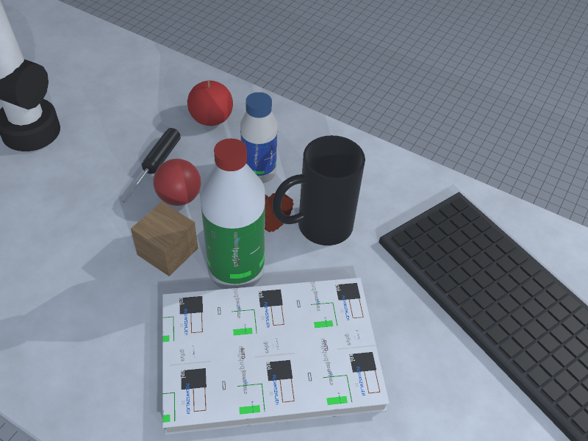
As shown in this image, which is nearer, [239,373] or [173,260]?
[239,373]

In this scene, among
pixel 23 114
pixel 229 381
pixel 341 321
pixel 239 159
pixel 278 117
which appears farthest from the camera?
pixel 278 117

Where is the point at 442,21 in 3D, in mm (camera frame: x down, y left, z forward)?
(-647, -482, 2121)

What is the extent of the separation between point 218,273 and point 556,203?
1197 millimetres

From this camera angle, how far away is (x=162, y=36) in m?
2.011

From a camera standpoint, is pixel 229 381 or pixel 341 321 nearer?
pixel 229 381

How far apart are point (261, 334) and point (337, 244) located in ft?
0.519

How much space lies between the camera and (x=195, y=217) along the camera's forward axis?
787 mm

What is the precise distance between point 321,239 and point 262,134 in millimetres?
141

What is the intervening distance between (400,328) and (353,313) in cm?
5.6

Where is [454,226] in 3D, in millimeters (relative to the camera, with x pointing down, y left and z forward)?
(7, -190, 772)

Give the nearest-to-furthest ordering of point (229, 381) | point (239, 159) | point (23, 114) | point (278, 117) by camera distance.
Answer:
point (239, 159) → point (229, 381) → point (23, 114) → point (278, 117)

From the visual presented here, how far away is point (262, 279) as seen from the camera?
28.90 inches

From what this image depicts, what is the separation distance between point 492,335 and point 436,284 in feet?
0.268

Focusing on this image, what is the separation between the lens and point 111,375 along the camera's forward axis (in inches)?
25.76

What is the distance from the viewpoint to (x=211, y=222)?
0.639 metres

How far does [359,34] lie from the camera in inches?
80.97

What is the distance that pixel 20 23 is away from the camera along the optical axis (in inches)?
40.07

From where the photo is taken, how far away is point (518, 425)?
2.093ft

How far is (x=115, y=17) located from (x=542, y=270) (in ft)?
5.644

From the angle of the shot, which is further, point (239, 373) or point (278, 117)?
point (278, 117)

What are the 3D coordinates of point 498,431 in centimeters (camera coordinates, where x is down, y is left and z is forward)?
(20.6, -19.9, 63.3)

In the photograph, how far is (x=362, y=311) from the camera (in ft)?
2.273
